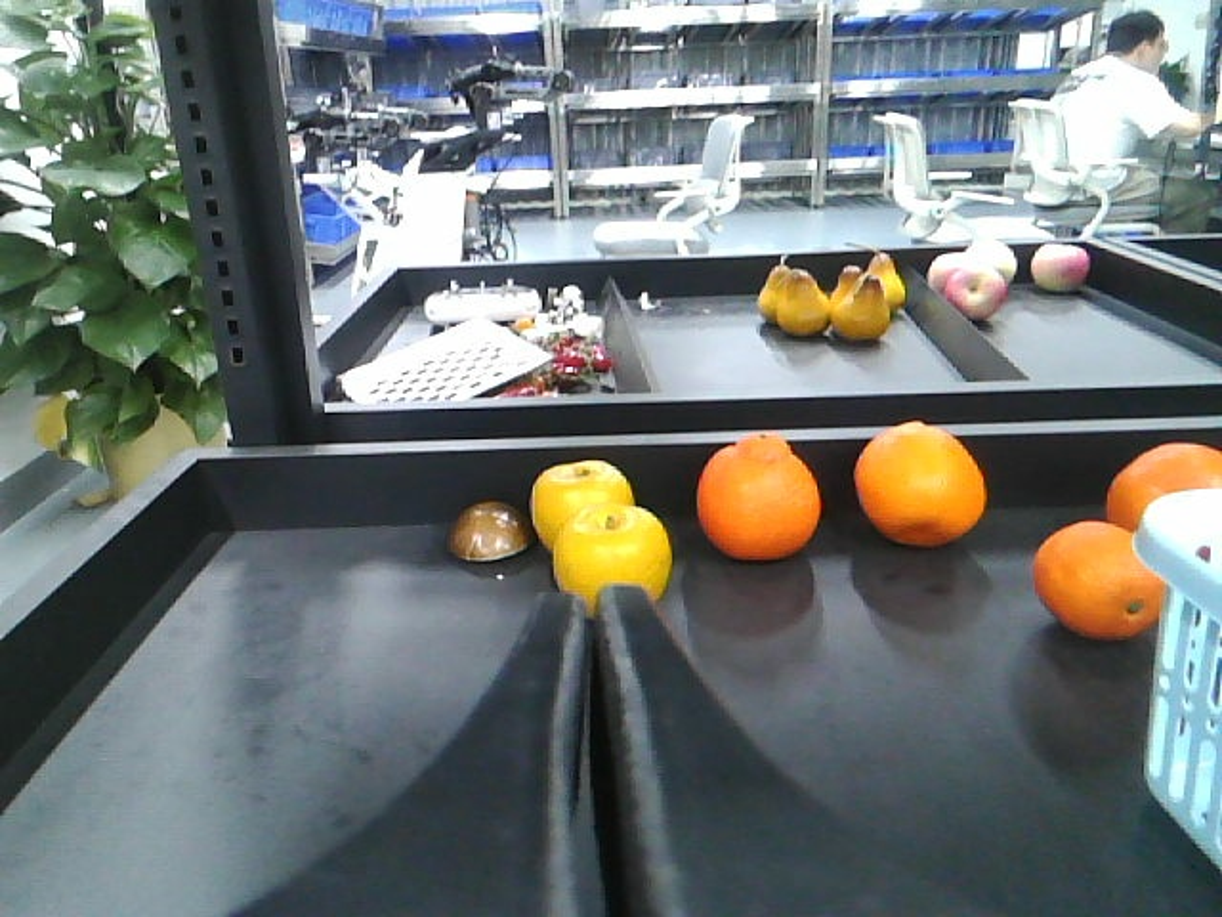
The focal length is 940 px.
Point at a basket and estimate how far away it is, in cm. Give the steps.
Location: (1177, 539)
Endpoints: (1178, 493), (1178, 820)
Size in pixels = 820 - 493 = 327 px
True size ≈ 16.1 cm
Depth = focal length · true size / size in pixels = 940 · 16.1 / 327 = 46.3 cm
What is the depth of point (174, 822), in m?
0.514
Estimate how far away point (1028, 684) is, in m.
0.605
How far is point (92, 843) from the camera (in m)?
0.502
